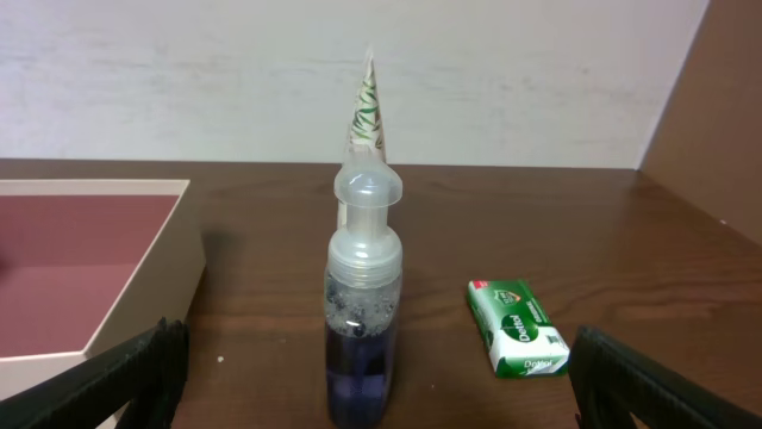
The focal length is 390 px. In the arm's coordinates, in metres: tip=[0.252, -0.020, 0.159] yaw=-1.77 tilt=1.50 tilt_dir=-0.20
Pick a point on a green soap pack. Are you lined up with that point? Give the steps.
Green soap pack: pixel (528, 349)
Where the gripper would land if lowered straight down: below the image
Gap right in the image: about 0.112 m
Gap up in the image: about 0.133 m
Image right, in the arm's axes = (cos(yaw), sin(yaw)) = (cos(-1.77), sin(-1.77)) = (-0.198, -0.980)
Image up, in the arm's axes = (-sin(yaw), cos(yaw)) = (0.980, -0.198)
Move = gap right * image right + gap up * image up = 0.112 * (-0.198, -0.980) + 0.133 * (0.980, -0.198) = (0.108, -0.136) m
Target = tip + move = (0.252, -0.020) + (0.108, -0.136) = (0.360, -0.156) m
Distance to move = sqrt(0.108^2 + (-0.136)^2) = 0.174 m
Lined up (within 0.02 m)? 0.174 >= 0.02, so no
